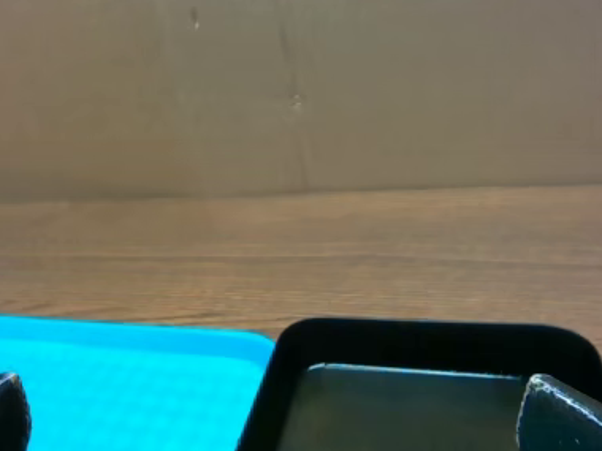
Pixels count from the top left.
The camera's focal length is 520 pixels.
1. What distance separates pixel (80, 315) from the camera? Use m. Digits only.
0.475
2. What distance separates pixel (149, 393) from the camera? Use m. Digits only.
0.367
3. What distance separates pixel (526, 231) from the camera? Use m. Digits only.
0.506
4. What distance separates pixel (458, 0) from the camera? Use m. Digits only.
0.518
